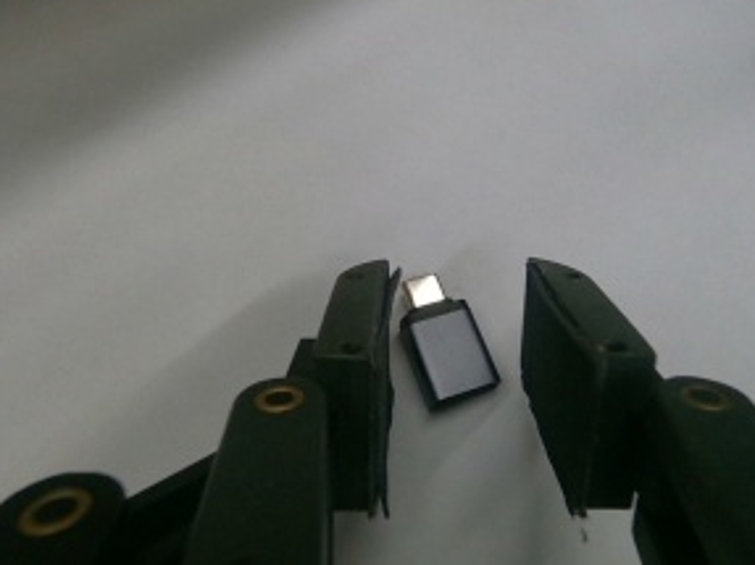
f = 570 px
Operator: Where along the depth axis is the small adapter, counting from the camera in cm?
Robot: 11.2 cm.
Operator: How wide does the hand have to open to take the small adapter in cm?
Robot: 1.4 cm.
